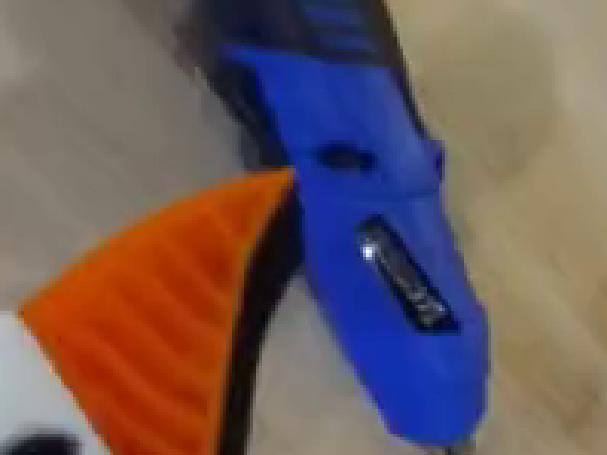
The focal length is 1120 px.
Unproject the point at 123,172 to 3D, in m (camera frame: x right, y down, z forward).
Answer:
(-0.051, -0.017, 0.347)

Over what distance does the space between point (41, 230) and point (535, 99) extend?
0.550 ft

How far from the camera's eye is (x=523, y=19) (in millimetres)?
375

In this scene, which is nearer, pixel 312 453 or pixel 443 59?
pixel 443 59

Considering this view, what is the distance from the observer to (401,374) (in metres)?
0.365

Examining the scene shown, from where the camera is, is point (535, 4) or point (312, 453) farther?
point (312, 453)

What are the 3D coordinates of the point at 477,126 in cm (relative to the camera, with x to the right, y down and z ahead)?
(6.0, -3.5, 38.4)

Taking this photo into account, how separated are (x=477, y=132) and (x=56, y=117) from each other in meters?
0.137

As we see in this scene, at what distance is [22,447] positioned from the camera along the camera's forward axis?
0.465 feet

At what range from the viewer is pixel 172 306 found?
171 mm

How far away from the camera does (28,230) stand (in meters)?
0.345

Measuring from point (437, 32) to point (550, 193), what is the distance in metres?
0.082

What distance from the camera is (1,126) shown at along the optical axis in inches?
13.02

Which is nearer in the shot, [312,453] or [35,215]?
[35,215]

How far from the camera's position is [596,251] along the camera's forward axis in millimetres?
424

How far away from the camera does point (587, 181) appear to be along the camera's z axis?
41.0 centimetres

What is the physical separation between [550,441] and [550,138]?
0.429 feet
